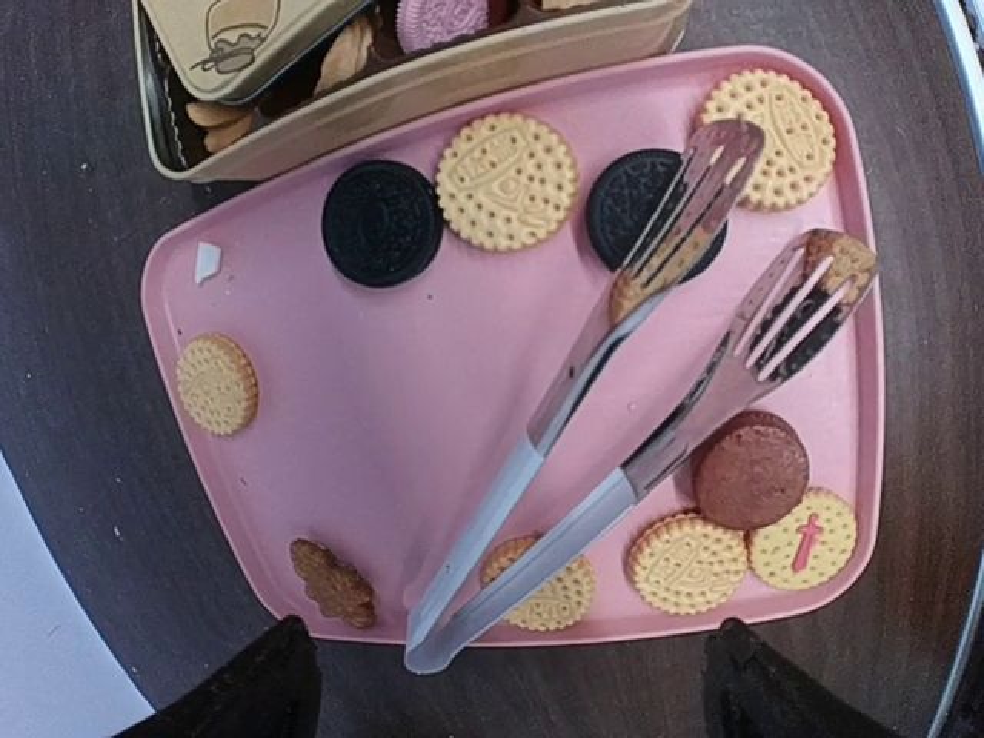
Input: If this photo were flipped horizontally, which side of the lid seen at <226, 46> would the round cookie seen at <508, 169> appear on, left or right?
Output: left
Input: Would the left-right distance between the lid seen at <226, 46> and the round cookie seen at <508, 169> start shrinking if the lid seen at <226, 46> rolled toward the left of the picture?
Output: no
